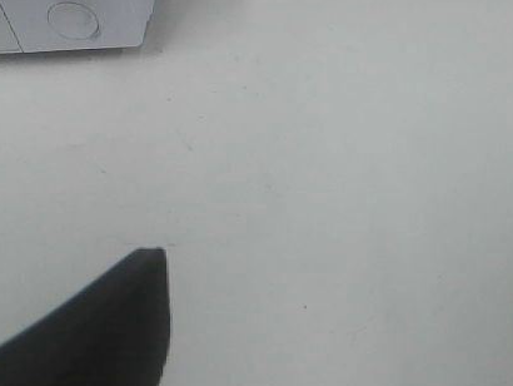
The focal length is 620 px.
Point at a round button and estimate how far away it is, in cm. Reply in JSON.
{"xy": [70, 20], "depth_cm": 47.9}
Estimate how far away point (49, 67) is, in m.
0.512
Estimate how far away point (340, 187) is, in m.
0.438
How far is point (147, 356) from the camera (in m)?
0.106
